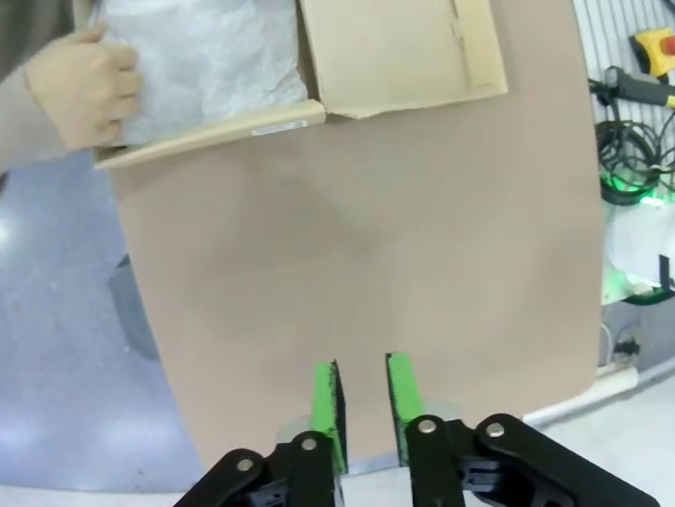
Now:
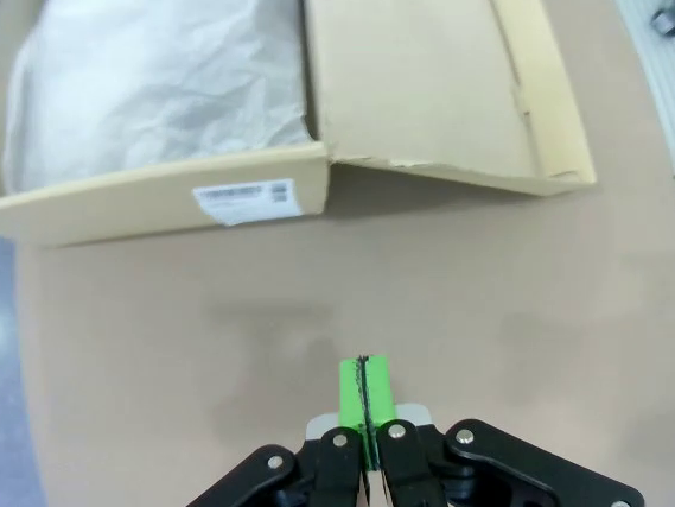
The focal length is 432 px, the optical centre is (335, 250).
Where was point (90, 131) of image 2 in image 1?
[163, 91]
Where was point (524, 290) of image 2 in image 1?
[453, 161]
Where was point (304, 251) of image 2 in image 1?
[304, 141]
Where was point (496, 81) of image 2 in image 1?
[437, 12]
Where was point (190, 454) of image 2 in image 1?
[241, 278]
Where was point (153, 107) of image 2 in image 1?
[204, 72]
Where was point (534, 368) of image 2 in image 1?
[460, 213]
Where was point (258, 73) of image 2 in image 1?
[265, 41]
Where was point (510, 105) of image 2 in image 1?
[447, 30]
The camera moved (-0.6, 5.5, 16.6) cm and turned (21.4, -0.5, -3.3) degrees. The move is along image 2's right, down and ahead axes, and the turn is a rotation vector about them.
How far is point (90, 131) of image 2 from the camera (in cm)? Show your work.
Match in image 1: (163, 91)
Lens distortion: too large to triangulate
Estimated depth ~ 21.5 cm
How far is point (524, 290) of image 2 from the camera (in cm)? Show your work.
Match in image 1: (453, 161)
Lens distortion: too large to triangulate
Estimated depth ~ 30.6 cm
